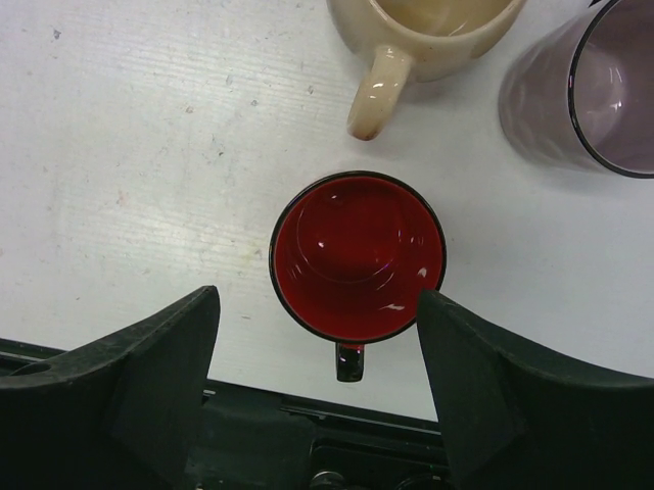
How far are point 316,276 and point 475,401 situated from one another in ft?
0.63

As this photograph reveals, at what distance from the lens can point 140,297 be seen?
0.960 ft

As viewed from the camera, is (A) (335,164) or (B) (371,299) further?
(A) (335,164)

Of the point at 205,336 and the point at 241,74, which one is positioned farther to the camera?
the point at 241,74

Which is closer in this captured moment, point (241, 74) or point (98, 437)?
point (98, 437)

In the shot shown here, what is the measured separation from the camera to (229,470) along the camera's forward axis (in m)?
0.32

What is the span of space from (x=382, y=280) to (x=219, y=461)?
203 millimetres

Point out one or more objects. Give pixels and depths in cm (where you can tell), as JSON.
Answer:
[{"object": "purple glass", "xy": [593, 92]}, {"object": "cream mug", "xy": [429, 31]}, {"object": "red mug", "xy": [358, 255], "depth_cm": 27.9}]

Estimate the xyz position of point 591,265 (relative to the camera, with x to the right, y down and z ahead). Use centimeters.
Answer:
(19.2, 1.6, 28.7)

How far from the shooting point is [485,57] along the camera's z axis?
256mm

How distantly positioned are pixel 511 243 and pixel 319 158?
14.8 cm

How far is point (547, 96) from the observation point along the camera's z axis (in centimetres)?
20.0

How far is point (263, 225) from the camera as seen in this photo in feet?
0.92

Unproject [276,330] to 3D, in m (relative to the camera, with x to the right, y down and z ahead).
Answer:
(-0.036, 0.064, 0.298)

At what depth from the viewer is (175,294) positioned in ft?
0.96

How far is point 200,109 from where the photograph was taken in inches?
10.37

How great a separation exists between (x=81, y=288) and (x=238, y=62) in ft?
0.64

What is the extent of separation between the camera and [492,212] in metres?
0.28
